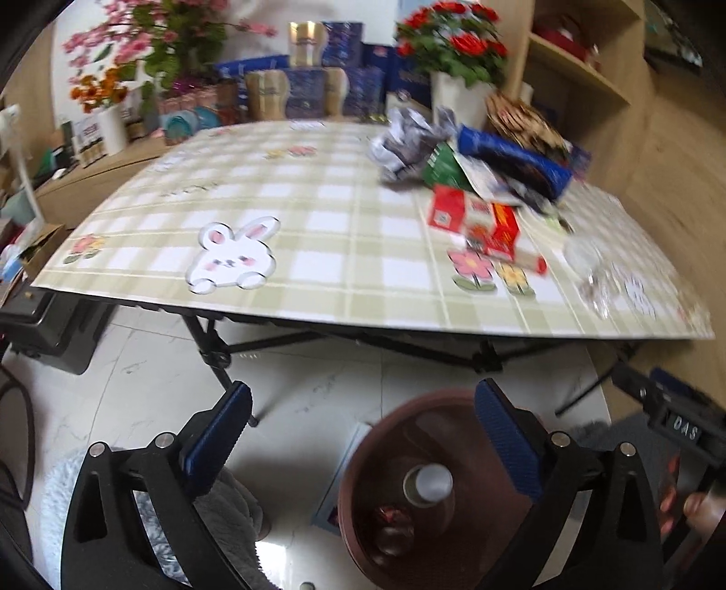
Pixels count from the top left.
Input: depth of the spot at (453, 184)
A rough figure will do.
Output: Around 29 centimeters.
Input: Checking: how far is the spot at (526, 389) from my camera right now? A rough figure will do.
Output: Its depth is about 66 centimeters.
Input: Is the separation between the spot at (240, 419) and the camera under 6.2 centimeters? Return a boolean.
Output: False
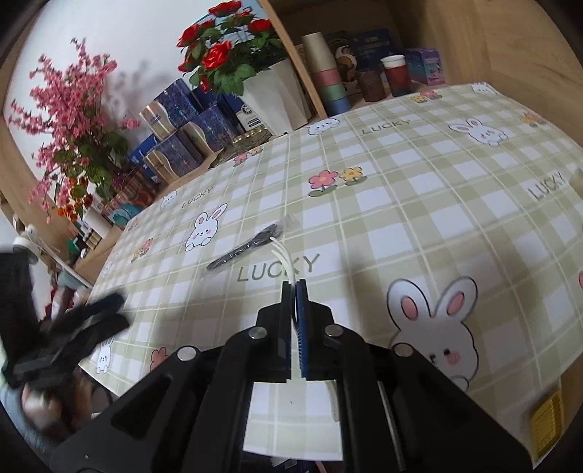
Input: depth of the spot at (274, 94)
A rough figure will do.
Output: Around 46 centimeters.
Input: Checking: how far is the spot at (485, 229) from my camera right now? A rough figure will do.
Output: Its depth is about 14 centimeters.
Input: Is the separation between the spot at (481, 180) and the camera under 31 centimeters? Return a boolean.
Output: True
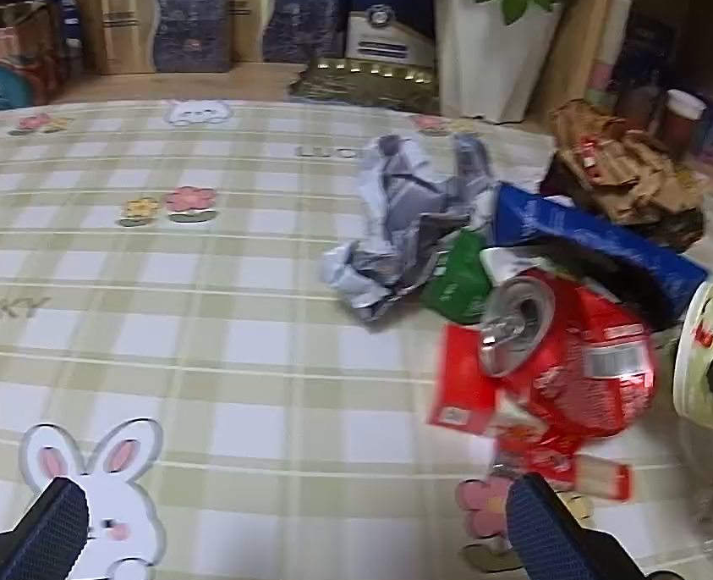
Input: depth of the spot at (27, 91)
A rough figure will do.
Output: Around 57 centimeters.
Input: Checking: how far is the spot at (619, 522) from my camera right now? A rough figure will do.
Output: Its depth is about 23 centimeters.
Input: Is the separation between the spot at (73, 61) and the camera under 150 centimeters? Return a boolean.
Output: True
